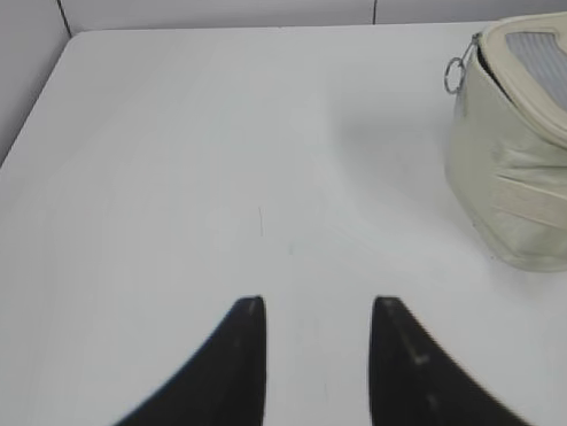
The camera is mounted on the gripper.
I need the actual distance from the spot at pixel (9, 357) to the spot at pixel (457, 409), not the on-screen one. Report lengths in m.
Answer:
Just about 0.405m.
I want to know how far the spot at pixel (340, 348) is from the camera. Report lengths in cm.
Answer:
Maybe 40.3cm.
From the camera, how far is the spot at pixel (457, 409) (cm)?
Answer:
Somewhere near 7.7cm.
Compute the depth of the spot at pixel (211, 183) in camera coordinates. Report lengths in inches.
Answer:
20.7in or so.
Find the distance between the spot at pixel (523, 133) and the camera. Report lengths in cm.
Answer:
Around 37.0cm.
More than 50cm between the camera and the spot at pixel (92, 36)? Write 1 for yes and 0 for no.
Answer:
1
